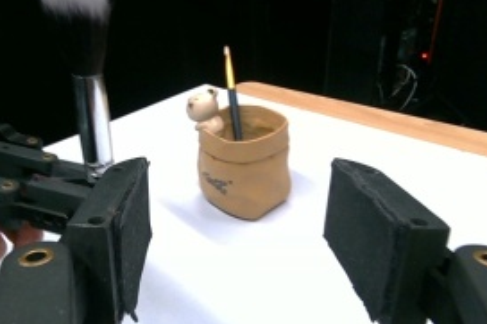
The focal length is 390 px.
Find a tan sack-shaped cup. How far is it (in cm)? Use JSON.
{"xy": [244, 172], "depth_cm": 30.9}
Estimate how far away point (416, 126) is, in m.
0.481
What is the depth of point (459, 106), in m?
1.662
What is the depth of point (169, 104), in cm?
60.9
